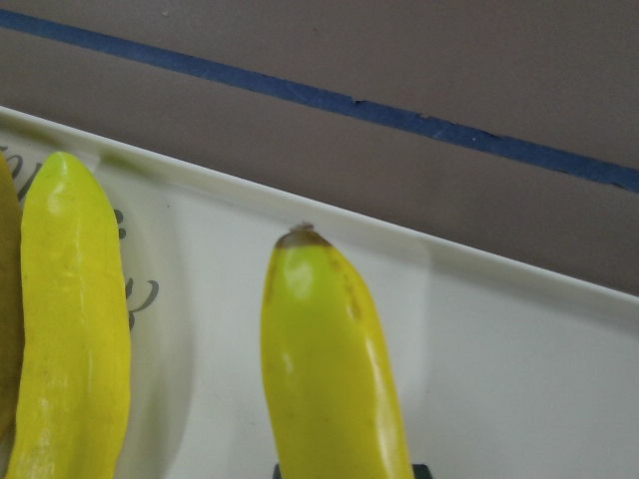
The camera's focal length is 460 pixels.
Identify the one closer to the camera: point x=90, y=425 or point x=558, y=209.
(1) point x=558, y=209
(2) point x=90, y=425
2
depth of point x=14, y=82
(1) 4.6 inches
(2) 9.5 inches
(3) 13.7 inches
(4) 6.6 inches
2
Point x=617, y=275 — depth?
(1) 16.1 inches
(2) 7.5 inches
2
